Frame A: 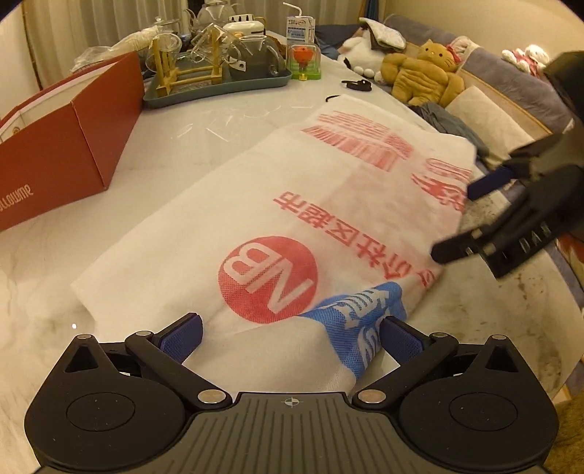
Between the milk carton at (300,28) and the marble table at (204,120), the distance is 36 centimeters.
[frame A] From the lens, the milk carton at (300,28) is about 44 centimeters away.
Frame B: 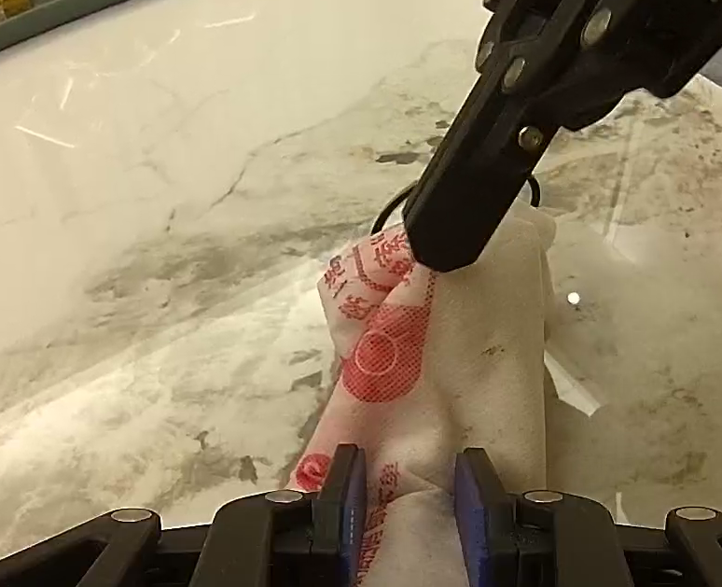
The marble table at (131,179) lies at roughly 28 centimeters from the camera.
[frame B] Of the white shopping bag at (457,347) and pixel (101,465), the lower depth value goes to the white shopping bag at (457,347).
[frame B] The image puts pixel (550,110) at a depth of 12 centimeters.
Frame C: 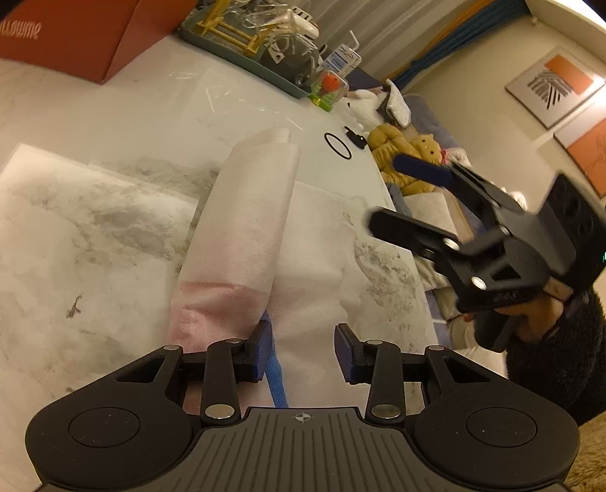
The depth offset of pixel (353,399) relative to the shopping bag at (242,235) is 4 centimeters.
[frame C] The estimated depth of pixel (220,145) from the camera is 23 centimeters.
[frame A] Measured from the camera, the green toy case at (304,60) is 40 centimeters away.
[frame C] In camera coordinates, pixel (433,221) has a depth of 123 centimeters.
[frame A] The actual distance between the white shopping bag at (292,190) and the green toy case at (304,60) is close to 34 centimeters.
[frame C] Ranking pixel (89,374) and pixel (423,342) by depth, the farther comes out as pixel (423,342).
